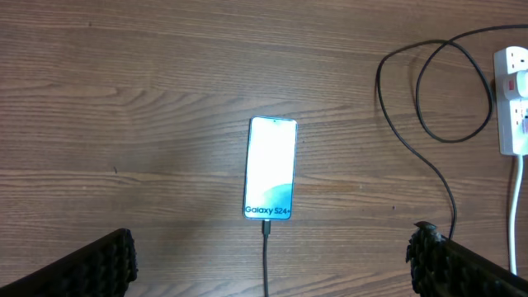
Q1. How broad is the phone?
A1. The span of the phone from edge to edge is 7.4 centimeters.

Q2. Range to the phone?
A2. Relative to the camera, the phone sits at a depth of 41.8 centimeters.

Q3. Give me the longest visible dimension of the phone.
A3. The actual length of the phone is close to 15.6 centimeters.

